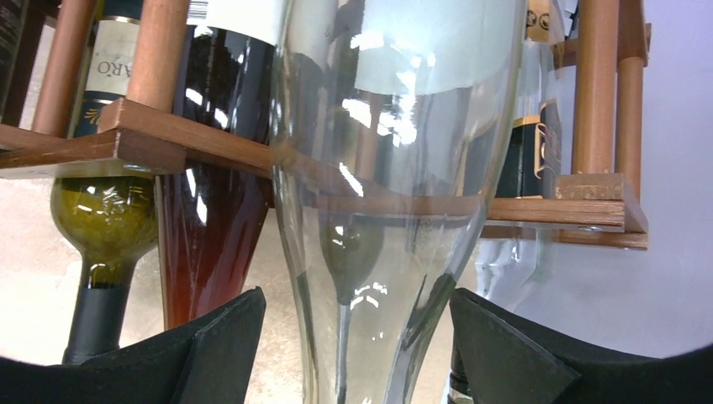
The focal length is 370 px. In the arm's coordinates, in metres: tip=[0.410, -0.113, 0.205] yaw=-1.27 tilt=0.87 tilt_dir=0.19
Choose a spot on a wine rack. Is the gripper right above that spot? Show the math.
Wine rack: pixel (145, 143)
Spot straight below the gripper: (357, 296)
Gap right in the picture ≈ -0.067 m
Gap up in the picture ≈ 0.050 m
Picture right, in the arm's axes = (cos(yaw), sin(yaw)) = (cos(-1.27), sin(-1.27)) = (0.296, -0.955)
Picture up, in the arm's axes = (-sin(yaw), cos(yaw)) = (0.955, 0.296)
Move = gap right × picture right + gap up × picture up = -0.067 × (0.296, -0.955) + 0.050 × (0.955, 0.296) = (0.028, 0.079) m
New position = tip + move = (0.410, -0.113) + (0.028, 0.079) = (0.438, -0.034) m
Distance to move = √(0.028² + 0.079²) = 0.084 m
Lined up (within 0.02 m)? 0.084 ≥ 0.02, so no
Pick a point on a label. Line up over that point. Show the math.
Label: pixel (250, 17)
Spot straight below the gripper: (357, 296)
Gap right in the picture ≈ -0.047 m
Gap up in the picture ≈ 0.126 m
Picture right, in the arm's axes = (cos(yaw), sin(yaw)) = (cos(-1.27), sin(-1.27)) = (0.296, -0.955)
Picture up, in the arm's axes = (-sin(yaw), cos(yaw)) = (0.955, 0.296)
Move = gap right × picture right + gap up × picture up = -0.047 × (0.296, -0.955) + 0.126 × (0.955, 0.296) = (0.106, 0.082) m
New position = tip + move = (0.410, -0.113) + (0.106, 0.082) = (0.516, -0.031) m
Distance to move = √(0.106² + 0.082²) = 0.134 m
Lined up before the move (within 0.02 m)? 0.134 ≥ 0.02, so no
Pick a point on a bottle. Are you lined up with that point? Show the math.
Bottle: pixel (213, 197)
Spot straight below the gripper: (357, 296)
Gap right in the picture ≈ -0.065 m
Gap up in the picture ≈ 0.044 m
Picture right, in the arm's axes = (cos(yaw), sin(yaw)) = (cos(-1.27), sin(-1.27)) = (0.296, -0.955)
Picture up, in the arm's axes = (-sin(yaw), cos(yaw)) = (0.955, 0.296)
Move = gap right × picture right + gap up × picture up = -0.065 × (0.296, -0.955) + 0.044 × (0.955, 0.296) = (0.023, 0.075) m
New position = tip + move = (0.410, -0.113) + (0.023, 0.075) = (0.433, -0.038) m
Distance to move = √(0.023² + 0.075²) = 0.078 m
Lined up (within 0.02 m)? 0.078 ≥ 0.02, so no
